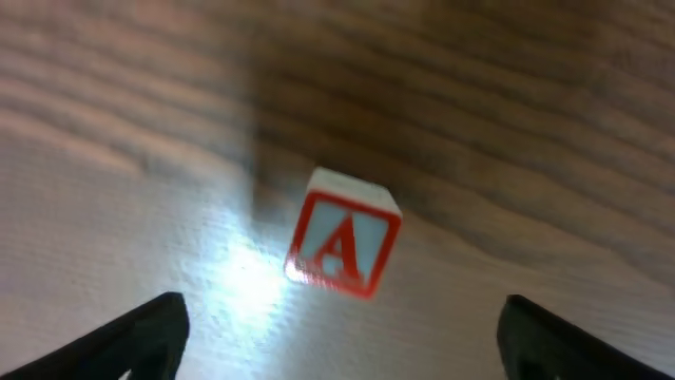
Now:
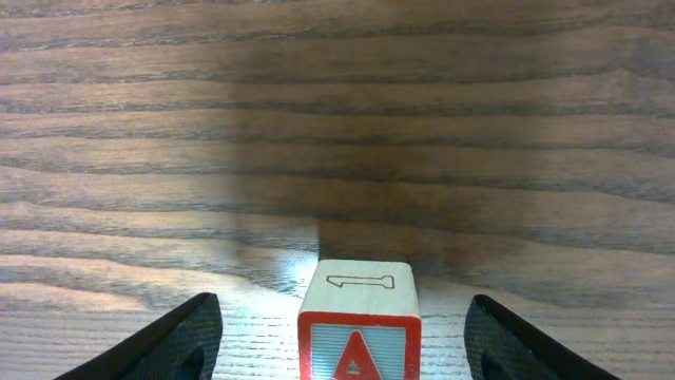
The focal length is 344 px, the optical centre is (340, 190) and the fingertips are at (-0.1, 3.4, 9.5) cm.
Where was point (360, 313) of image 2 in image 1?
[357, 200]
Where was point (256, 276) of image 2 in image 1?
[258, 172]
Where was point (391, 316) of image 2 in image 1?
[380, 208]
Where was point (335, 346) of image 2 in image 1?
[329, 223]
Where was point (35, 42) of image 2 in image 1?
out of view
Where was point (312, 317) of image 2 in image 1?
[319, 195]
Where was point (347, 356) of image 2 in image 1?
[336, 232]
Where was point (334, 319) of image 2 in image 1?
[335, 200]
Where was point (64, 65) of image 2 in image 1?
out of view
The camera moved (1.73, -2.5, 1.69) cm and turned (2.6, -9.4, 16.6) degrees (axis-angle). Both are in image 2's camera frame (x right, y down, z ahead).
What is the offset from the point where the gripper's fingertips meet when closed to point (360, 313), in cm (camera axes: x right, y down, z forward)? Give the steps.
Match in image 1: (357, 200)
Lens distortion: small
Corrected for the turn = (357, 200) rotated by (-2.6, 9.4, -16.6) degrees = (418, 202)
Disparity in y = 202 - 313 = -111 px
Pixels from centre = 202 - 190 = 12 px
Depth = (focal length · move down - pixels from centre · move ahead) / disparity = (344 · (-2.5) - 12 · 1.69) / (-111) = (-860 - 20.28) / (-111) = -880.28 / (-111) = 7.9 cm
Right of the camera = (x - centre x) · depth / focal length = (360 - 340) · 7.9 / 344 = 0.5 cm
Down from the camera = (y - centre y) · depth / focal length = (313 - 190) · 7.9 / 344 = 2.8 cm
From the fingertips = (right, down, depth) - fingertips = (0.5, 2.8, 7.9) - (-0.1, 3.4, 9.5) = (0.6, -0.6, -1.6) cm
Is that point where the fingertips would close? maybe
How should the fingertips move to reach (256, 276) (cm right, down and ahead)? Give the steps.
Match in image 1: (258, 172)
Lens distortion: small
Corrected for the turn = (258, 172) rotated by (-2.6, 9.4, -16.6) degrees = (316, 203)
Disparity in y = 203 - 276 = -73 px
Pixels from centre = 203 - 190 = 13 px
Depth = (focal length · move down - pixels from centre · move ahead) / disparity = (344 · (-2.5) - 13 · 1.69) / (-73) = (-860 - 21.97) / (-73) = -881.97 / (-73) = 12.1 cm
Right of the camera = (x - centre x) · depth / focal length = (256 - 340) · 12.1 / 344 = -3.0 cm
Down from the camera = (y - centre y) · depth / focal length = (276 - 190) · 12.1 / 344 = 3.0 cm
From the fingertips = (right, down, depth) - fingertips = (-3.0, 3.0, 12.1) - (-0.1, 3.4, 9.5) = (-2.9, -0.4, 2.6) cm
Is that point where the fingertips would close? no
